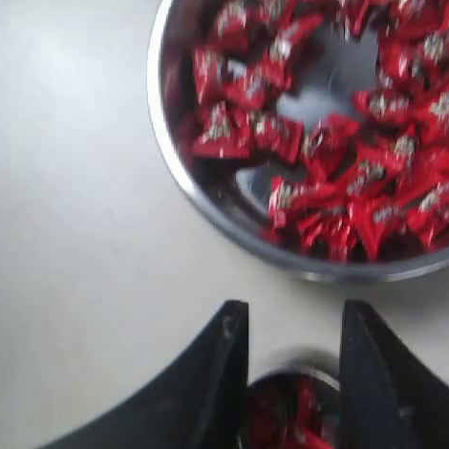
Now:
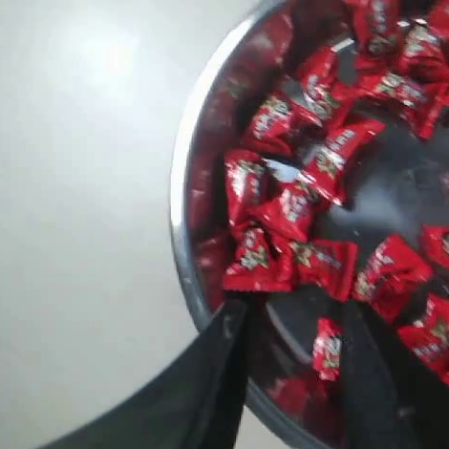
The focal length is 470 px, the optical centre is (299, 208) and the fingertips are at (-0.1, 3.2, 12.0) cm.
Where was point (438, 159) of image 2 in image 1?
[366, 50]
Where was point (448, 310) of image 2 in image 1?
[372, 154]
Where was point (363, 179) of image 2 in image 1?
[307, 68]
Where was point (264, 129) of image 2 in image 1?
[224, 28]
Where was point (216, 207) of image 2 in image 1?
[185, 96]
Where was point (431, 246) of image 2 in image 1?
[359, 108]
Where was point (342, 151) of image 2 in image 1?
[289, 42]
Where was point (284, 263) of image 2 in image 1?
[243, 132]
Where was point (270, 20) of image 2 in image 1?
out of view
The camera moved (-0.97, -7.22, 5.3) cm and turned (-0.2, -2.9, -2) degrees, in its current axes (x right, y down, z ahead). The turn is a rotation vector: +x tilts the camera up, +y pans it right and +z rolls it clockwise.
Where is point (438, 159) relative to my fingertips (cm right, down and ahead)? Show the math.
Match in image 1: (366, 50)
Lens distortion: small
Without the rotation = (366, 50) rotated by (0.2, 2.9, 2) degrees = (396, 50)
Parallax in y = 50 − 159 = -109 px
Pixels from centre = 50 − 208 = -158 px
Depth = (focal length × move down − pixels from centre × move ahead) ÷ parallax = (470 × (-7.22) − (-158) × 5.3) ÷ (-109) = (-3393.4 − (-837.4)) ÷ (-109) = -2556 ÷ (-109) = 23.4 cm
Right of the camera = (x − centre x) × depth ÷ focal length = (438 − 299) × 23.4 ÷ 470 = 6.9 cm
Down from the camera = (y − centre y) × depth ÷ focal length = (159 − 208) × 23.4 ÷ 470 = -2.4 cm
From the fingertips = (right, down, depth) − fingertips = (6.9, -2.4, 23.4) − (-0.1, 3.2, 12.0) = (7.0, -5.6, 11.4) cm
Between the fingers? no
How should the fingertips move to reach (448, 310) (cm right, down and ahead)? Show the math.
Match in image 1: (372, 154)
Lens distortion: small
Without the rotation = (372, 154) rotated by (0.2, 2.9, 2) degrees = (399, 155)
Parallax in y = 155 − 310 = -155 px
Pixels from centre = 155 − 208 = -53 px
Depth = (focal length × move down − pixels from centre × move ahead) ÷ parallax = (470 × (-7.22) − (-53) × 5.3) ÷ (-155) = (-3393.4 − (-280.9)) ÷ (-155) = -3112.5 ÷ (-155) = 20.1 cm
Right of the camera = (x − centre x) × depth ÷ focal length = (448 − 299) × 20.1 ÷ 470 = 6.4 cm
Down from the camera = (y − centre y) × depth ÷ focal length = (310 − 208) × 20.1 ÷ 470 = 4.4 cm
From the fingertips = (right, down, depth) − fingertips = (6.4, 4.4, 20.1) − (-0.1, 3.2, 12.0) = (6.5, 1.2, 8.1) cm
Between the fingers? no
